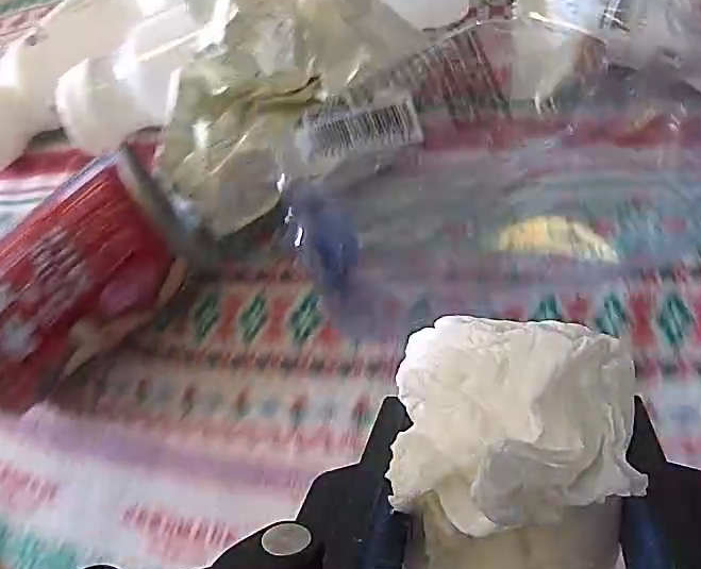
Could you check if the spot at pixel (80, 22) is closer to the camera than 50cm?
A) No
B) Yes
B
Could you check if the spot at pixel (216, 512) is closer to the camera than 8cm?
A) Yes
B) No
B
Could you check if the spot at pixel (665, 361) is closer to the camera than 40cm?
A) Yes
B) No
A
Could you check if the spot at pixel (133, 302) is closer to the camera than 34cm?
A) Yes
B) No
A
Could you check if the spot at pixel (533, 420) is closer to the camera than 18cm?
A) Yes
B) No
A
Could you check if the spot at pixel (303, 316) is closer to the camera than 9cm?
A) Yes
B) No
B
